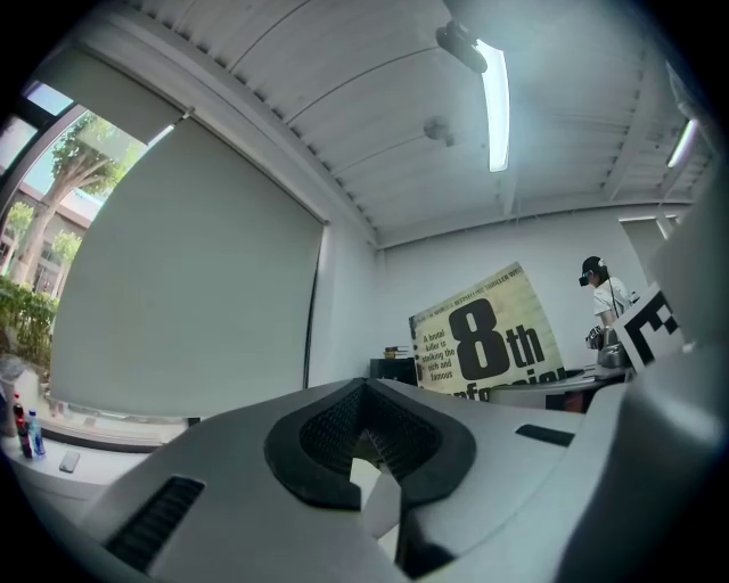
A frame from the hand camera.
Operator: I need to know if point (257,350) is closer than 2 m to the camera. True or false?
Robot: True
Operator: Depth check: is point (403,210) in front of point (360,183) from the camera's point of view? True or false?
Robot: False
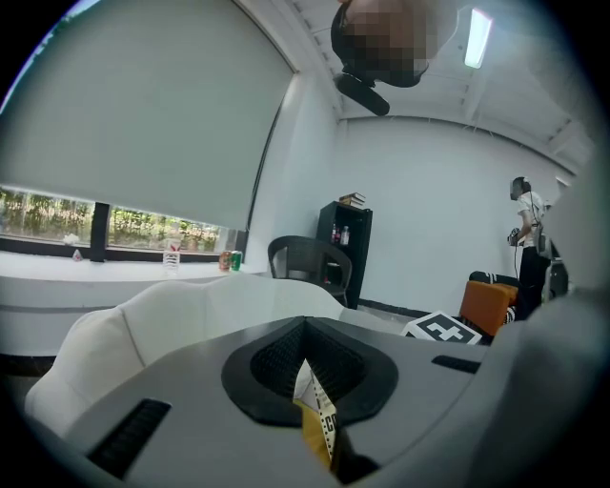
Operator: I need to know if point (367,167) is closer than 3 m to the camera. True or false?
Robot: True
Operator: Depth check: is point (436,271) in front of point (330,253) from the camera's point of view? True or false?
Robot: False
